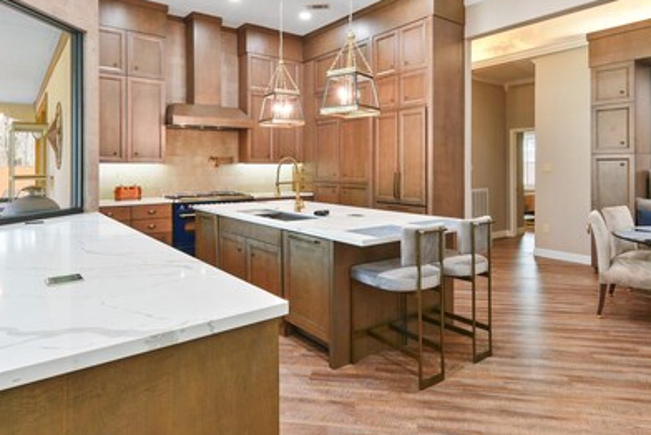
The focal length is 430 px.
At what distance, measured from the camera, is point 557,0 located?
364 cm

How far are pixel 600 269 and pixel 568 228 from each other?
98.0 inches

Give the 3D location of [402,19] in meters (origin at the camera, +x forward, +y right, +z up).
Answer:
(4.43, 0.84, 2.19)

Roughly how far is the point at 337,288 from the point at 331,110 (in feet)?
4.47

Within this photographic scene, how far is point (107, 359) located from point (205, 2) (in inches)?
191

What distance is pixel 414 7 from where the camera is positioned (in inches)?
169

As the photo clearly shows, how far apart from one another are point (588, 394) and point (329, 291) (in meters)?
1.56

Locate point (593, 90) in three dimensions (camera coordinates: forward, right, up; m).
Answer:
(5.22, 3.39, 1.63)

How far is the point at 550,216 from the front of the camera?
6.13 meters

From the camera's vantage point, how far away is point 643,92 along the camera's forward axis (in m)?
4.92

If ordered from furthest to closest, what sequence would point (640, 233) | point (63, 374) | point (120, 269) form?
point (640, 233)
point (120, 269)
point (63, 374)

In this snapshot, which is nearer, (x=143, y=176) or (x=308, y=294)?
(x=308, y=294)

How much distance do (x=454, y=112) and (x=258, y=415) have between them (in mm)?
4059

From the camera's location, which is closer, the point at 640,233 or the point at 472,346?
the point at 472,346

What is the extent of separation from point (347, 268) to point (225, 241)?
5.09 feet

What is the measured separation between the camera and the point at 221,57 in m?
5.46

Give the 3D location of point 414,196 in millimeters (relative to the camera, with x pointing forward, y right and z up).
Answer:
(4612, 962, 252)

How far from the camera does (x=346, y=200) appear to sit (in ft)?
18.1

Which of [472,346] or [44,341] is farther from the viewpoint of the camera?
[472,346]

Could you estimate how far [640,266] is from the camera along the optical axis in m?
3.51

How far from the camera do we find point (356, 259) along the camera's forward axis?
2.84 metres

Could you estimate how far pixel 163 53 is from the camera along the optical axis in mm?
4948

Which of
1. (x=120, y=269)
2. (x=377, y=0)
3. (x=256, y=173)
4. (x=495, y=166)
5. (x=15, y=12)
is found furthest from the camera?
(x=495, y=166)
